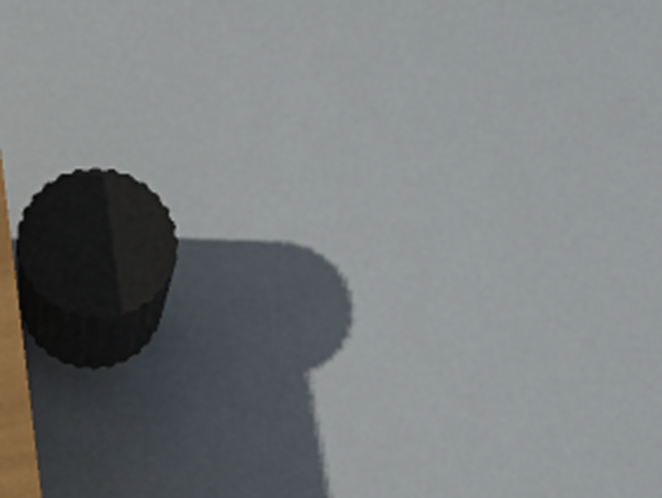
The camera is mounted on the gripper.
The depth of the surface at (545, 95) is 24.2 cm.
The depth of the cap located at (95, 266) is 18.6 cm.
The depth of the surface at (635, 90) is 24.6 cm.
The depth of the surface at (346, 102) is 23.3 cm.
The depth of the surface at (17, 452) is 16.3 cm.
